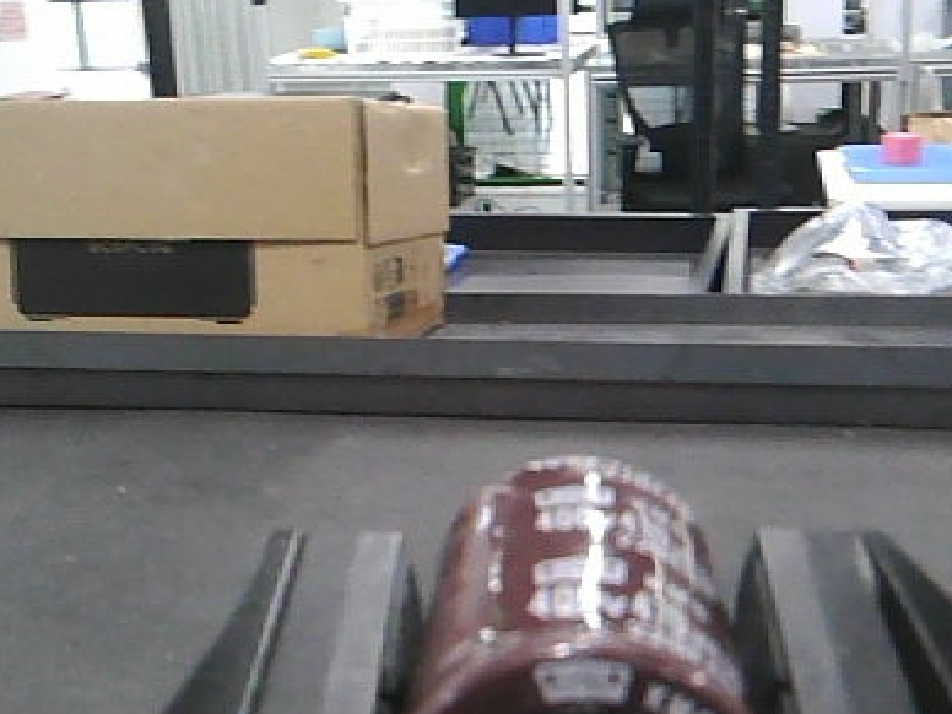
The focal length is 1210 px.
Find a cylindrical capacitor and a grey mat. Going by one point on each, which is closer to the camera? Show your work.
Cylindrical capacitor: pixel (577, 700), depth ≈ 8.8 cm
Grey mat: pixel (40, 553), depth ≈ 85.6 cm
Compare the depths: 8.8 < 85.6
Answer: cylindrical capacitor
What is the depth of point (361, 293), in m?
1.058
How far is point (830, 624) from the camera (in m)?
0.098
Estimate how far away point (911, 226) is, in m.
1.607
